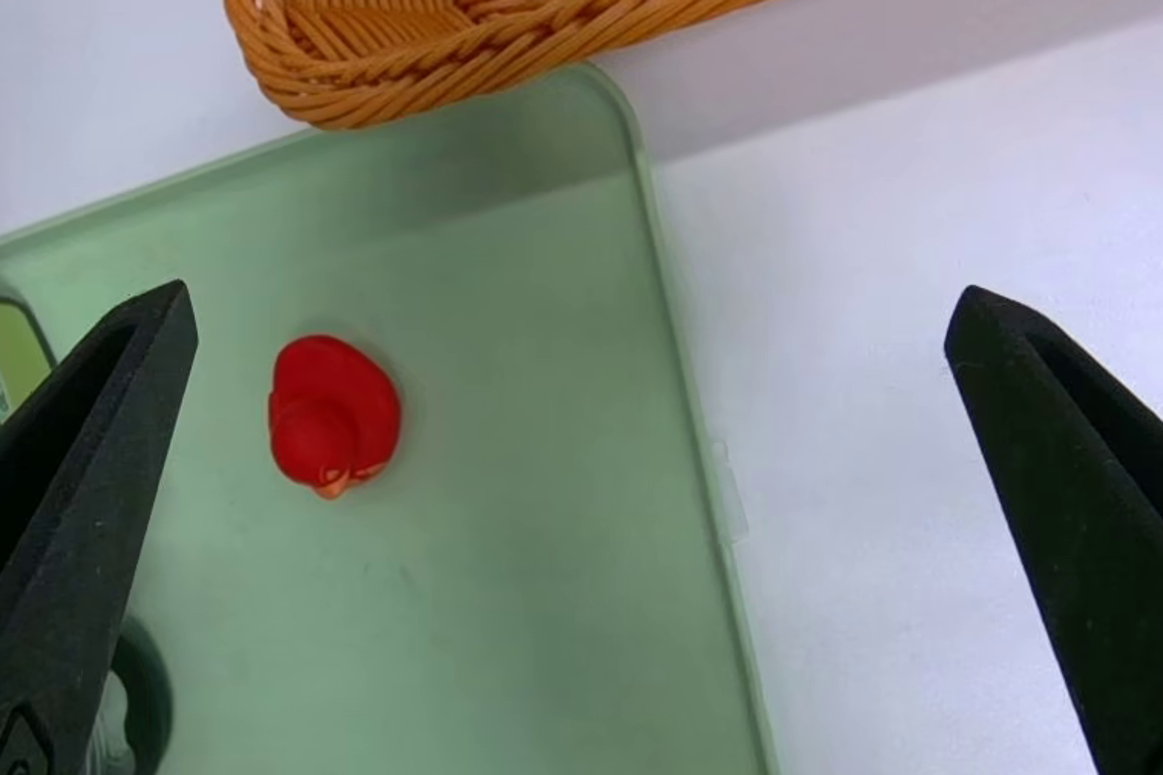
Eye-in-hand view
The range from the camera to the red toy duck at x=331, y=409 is 31 centimetres.
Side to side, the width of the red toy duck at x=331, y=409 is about 4 centimetres.
